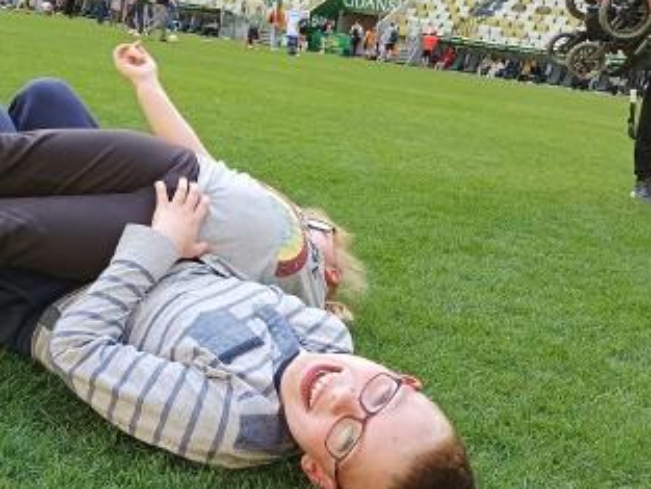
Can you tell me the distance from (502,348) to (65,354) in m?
1.48

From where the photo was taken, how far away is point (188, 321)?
1.89 m

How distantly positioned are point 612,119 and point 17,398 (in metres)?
13.0

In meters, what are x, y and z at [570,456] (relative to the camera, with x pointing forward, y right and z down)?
(2.21, 0.56, 0.49)

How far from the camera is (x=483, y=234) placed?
437cm

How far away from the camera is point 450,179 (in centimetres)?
571

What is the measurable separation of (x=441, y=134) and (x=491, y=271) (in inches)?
185

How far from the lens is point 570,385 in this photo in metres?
2.62

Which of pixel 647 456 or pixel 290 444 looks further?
pixel 647 456

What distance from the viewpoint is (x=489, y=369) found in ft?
8.69

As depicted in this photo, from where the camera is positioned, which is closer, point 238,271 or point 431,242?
point 238,271

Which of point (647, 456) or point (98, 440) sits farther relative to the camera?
point (647, 456)

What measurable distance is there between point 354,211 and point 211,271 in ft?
7.66

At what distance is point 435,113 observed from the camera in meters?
10.3

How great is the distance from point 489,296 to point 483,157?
152 inches

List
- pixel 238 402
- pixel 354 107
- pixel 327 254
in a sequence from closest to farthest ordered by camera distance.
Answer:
1. pixel 238 402
2. pixel 327 254
3. pixel 354 107

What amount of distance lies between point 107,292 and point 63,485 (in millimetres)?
413

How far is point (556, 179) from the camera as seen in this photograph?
6423mm

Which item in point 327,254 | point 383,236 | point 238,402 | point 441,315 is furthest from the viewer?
point 383,236

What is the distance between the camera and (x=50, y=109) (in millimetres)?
2360

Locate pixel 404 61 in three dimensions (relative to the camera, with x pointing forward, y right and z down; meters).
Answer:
(26.08, 2.30, -5.41)

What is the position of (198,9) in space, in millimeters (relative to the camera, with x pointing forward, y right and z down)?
(28640, -4225, -7882)

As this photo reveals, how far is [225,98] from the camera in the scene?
8.36 meters
